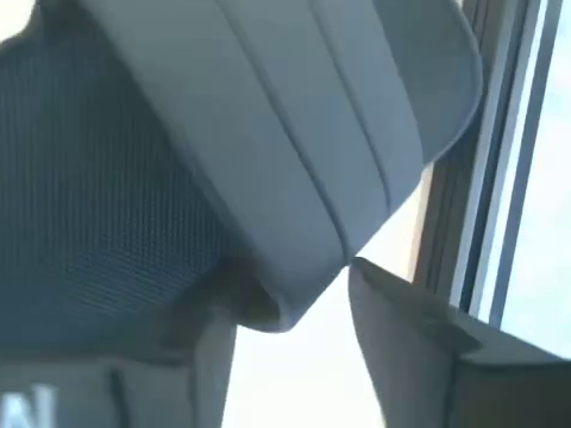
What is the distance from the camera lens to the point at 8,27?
10.3 centimetres

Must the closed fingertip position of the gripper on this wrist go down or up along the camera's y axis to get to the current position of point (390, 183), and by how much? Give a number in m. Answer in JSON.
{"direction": "up", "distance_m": 0.028}

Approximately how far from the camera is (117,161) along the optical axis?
0.321 ft

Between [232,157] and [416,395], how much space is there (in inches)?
2.57

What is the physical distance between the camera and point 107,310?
101mm

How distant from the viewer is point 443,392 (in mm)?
67

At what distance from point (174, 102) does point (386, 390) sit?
0.081 m

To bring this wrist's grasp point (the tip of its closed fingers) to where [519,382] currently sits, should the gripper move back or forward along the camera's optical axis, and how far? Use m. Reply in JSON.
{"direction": "back", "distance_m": 0.058}

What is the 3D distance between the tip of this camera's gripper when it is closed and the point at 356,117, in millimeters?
51

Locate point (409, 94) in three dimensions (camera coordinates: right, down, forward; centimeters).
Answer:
(4.4, -4.2, 14.1)

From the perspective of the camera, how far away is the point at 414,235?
0.182 metres

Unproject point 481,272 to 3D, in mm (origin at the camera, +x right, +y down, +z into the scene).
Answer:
(90, 27, 187)

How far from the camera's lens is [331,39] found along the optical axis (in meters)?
0.108

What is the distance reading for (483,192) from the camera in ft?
0.590

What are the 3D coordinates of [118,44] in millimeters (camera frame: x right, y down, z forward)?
(-38, -38, 84)

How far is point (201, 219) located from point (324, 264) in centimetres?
3.7

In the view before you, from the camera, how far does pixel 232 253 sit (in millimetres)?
108

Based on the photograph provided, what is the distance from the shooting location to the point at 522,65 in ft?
0.581

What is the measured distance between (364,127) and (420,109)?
39 mm

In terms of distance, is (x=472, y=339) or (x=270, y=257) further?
(x=270, y=257)

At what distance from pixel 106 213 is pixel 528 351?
9.6cm

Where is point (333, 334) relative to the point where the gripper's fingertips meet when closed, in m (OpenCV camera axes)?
(0.021, 0.034, 0.061)

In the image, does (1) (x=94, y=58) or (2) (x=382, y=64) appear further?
(2) (x=382, y=64)

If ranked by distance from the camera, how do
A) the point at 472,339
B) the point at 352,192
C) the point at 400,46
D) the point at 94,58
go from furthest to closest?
the point at 400,46, the point at 352,192, the point at 94,58, the point at 472,339

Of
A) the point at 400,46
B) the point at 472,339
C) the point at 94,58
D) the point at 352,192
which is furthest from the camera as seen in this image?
the point at 400,46

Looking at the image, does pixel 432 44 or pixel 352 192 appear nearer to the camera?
pixel 352 192
